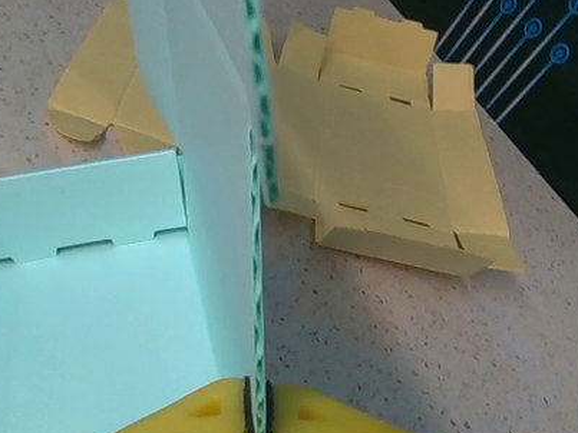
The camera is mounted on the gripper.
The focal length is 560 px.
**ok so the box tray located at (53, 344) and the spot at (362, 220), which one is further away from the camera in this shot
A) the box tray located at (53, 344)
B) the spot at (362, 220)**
B

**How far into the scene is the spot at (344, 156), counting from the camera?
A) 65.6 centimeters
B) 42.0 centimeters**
B

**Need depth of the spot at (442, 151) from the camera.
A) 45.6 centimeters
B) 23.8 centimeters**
A

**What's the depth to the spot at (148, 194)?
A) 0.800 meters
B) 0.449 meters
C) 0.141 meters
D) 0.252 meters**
D

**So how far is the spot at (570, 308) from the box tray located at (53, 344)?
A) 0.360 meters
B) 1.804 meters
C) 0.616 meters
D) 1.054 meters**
A

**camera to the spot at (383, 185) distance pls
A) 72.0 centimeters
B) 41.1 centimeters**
B

